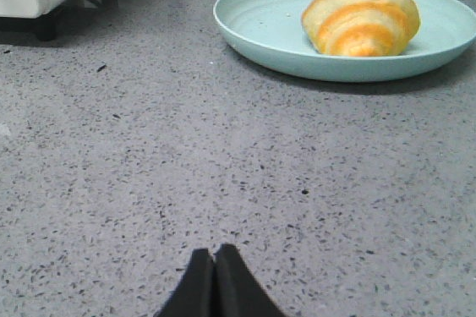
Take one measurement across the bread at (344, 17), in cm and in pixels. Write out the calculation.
True size ~ 8.5 cm
Edge pixels: (301, 17), (419, 17)
Size in the image = 419 - 301 = 118 px
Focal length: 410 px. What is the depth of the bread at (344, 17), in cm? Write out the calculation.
Distance = focal length * true size / size in the image = 410 * 8.5 / 118 = 29.5 cm
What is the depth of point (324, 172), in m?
0.216
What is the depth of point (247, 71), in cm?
31.1
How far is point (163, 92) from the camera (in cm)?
28.5
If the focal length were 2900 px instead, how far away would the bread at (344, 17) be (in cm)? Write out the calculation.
Distance = focal length * true size / size in the image = 2900 * 8.5 / 118 = 208.9 cm
